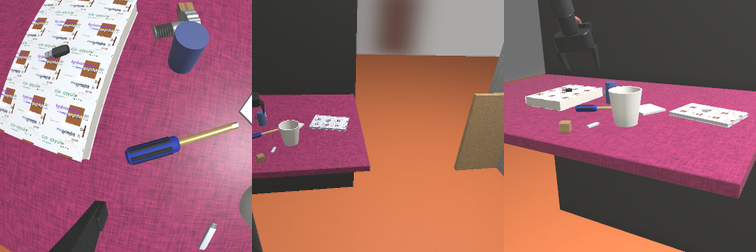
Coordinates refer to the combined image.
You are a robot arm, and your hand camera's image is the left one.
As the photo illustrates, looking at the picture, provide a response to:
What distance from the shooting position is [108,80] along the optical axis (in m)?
0.229

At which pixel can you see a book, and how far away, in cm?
(68,82), 21.3 cm

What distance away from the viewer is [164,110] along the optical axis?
0.743 feet

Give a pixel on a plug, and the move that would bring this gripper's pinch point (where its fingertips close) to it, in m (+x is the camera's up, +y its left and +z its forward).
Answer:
(207,236), offset (-0.104, -0.073, 0.108)

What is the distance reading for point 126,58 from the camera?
239 mm

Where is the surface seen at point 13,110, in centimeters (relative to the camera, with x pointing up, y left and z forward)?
(2.0, 15.6, 22.1)

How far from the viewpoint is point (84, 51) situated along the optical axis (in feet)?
0.705

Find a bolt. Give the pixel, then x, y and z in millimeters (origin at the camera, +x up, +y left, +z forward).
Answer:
(171, 27), at (125, -53, 203)

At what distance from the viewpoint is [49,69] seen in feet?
0.718

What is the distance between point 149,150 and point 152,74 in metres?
0.100

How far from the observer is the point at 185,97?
0.737 ft

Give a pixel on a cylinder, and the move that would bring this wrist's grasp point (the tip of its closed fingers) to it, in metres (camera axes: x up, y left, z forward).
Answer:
[187,46], offset (0.125, -0.028, 0.070)

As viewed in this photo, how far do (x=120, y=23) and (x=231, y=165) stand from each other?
23.7 centimetres

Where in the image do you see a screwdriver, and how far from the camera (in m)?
(170, 144), 0.202 m

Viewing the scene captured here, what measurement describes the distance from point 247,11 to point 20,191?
1.558ft

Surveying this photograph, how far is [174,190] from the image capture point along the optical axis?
0.709ft

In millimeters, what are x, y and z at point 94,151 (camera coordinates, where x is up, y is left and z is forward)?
(-33, 41, 233)

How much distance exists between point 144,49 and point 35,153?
0.692 feet

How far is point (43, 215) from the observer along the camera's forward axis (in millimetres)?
235
